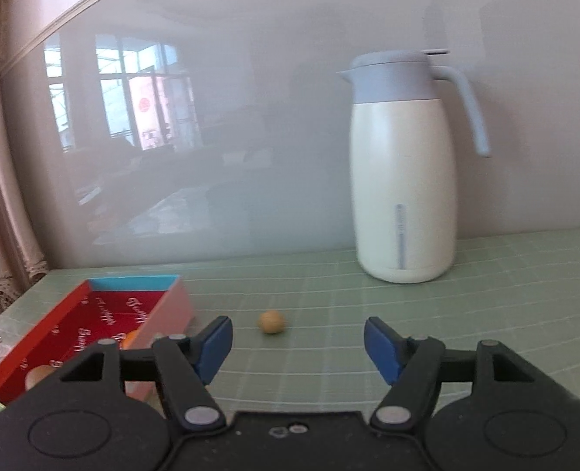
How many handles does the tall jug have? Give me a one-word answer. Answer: One
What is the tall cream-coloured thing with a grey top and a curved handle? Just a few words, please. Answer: A thermos jug
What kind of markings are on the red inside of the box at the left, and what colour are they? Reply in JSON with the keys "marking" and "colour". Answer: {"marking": "printed writing", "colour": "white"}
Guess how far the tan round fruit at column 271, row 321 is from the lens. (Unit: cm) Just the number. Answer: 32.2
